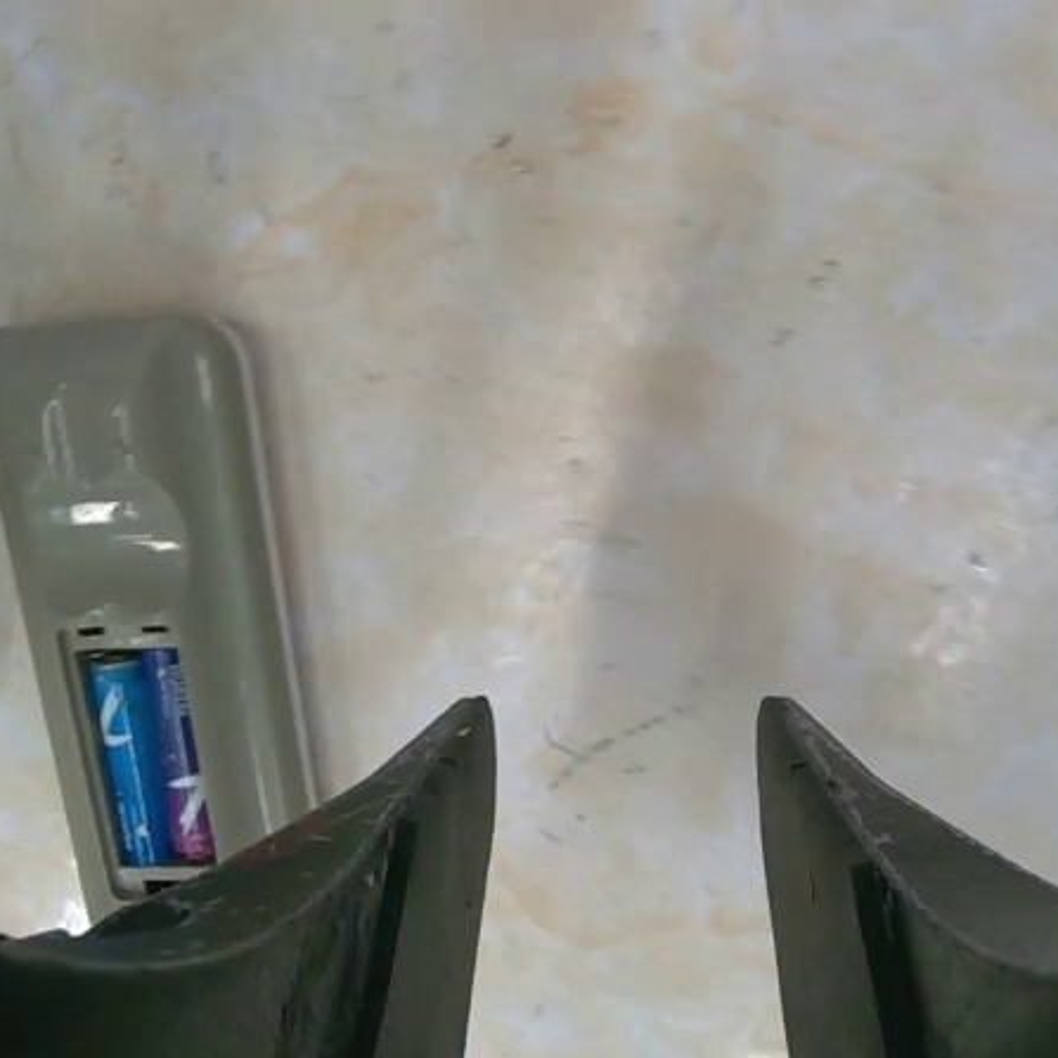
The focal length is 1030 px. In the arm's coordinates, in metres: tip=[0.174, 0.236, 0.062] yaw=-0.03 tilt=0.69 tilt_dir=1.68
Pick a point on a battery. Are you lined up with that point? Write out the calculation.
Battery: at (119, 685)
Going straight down, the gripper lands at: (660, 630)
Offset right in the image ≈ -0.101 m
Offset up in the image ≈ -0.009 m
Image right, in the arm's axes = (cos(yaw), sin(yaw)) = (cos(-0.03), sin(-0.03)) = (1.000, -0.030)
Image up, in the arm's axes = (-sin(yaw), cos(yaw)) = (0.030, 1.000)
Move = offset right · image right + offset up · image up = -0.101 · (1.000, -0.030) + (-0.009) · (0.030, 1.000) = (-0.101, -0.006) m
Target = tip + move = (0.174, 0.236) + (-0.101, -0.006) = (0.073, 0.230) m
Length of the move = √((-0.101)² + (-0.006)²) = 0.101 m
Lined up (within 0.02 m)? 0.101 ≥ 0.02, so no
